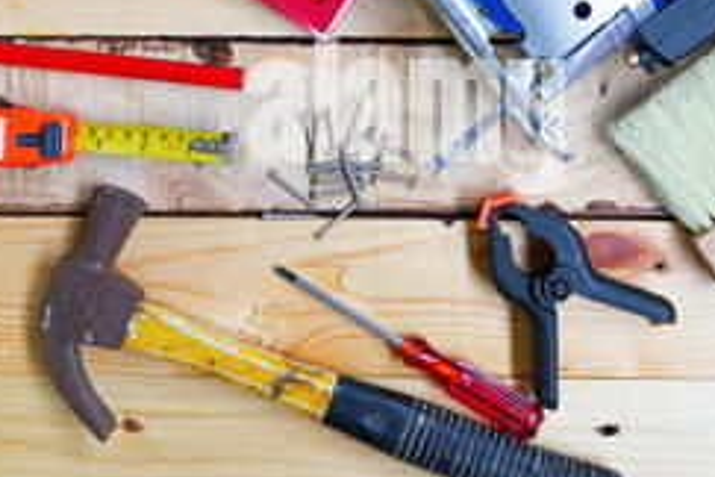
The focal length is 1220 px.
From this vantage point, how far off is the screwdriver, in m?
0.660 m
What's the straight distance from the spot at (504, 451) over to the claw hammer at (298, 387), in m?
0.114 m
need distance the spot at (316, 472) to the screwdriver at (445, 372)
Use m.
0.092 m
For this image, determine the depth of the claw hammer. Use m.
0.647 m
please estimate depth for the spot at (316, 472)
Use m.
0.674 m
